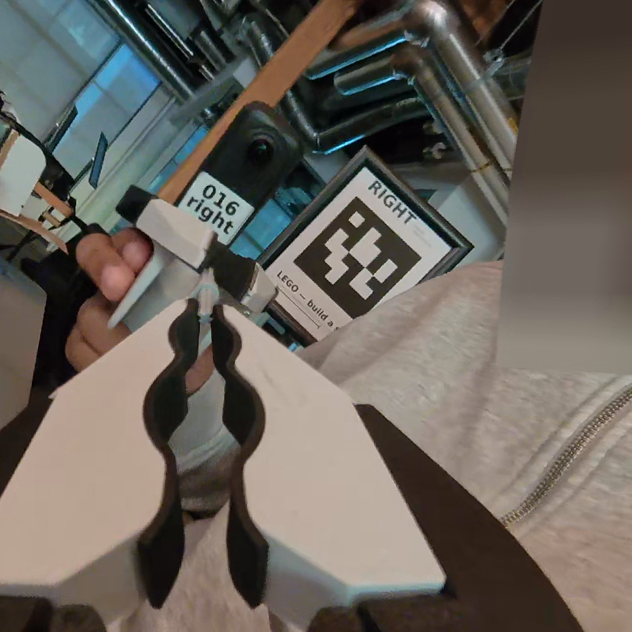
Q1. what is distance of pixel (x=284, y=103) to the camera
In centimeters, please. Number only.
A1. 416.6

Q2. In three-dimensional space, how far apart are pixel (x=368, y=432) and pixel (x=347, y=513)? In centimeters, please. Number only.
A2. 1.9

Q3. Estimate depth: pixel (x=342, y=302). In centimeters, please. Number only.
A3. 88.1

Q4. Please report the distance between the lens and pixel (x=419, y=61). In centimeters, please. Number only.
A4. 281.9

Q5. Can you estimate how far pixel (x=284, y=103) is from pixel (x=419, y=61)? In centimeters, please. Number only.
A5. 160.6

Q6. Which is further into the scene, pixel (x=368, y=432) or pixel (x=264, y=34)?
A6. pixel (x=264, y=34)

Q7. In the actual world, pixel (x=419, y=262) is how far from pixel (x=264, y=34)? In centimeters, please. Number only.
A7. 372.8

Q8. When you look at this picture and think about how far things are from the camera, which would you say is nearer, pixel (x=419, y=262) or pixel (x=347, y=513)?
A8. pixel (x=347, y=513)

